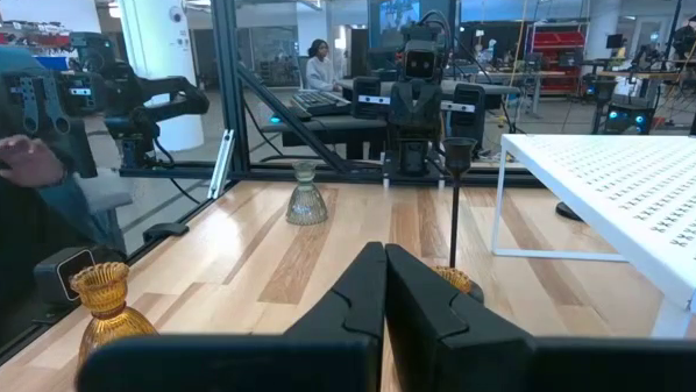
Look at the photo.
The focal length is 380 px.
1. Judge whether the spot at 604,100 lies more than 200 cm away from the camera. Format: JSON
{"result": true}
2. Which is farther out, the spot at 146,23 or the spot at 573,242? Format: JSON
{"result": "spot at 146,23"}
3. does the spot at 143,255 sit further than 100 cm away from the lens
Format: JSON
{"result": false}
4. For the log: distance between the spot at 659,1 and the spot at 604,100, in cm? Format: JSON
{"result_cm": 98.0}
5. Less than 10 cm between the lens and the spot at 406,305? Format: JSON
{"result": true}
6. Which of these two is further from the camera: the spot at 659,1, the spot at 51,376? Format: JSON
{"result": "spot at 659,1"}
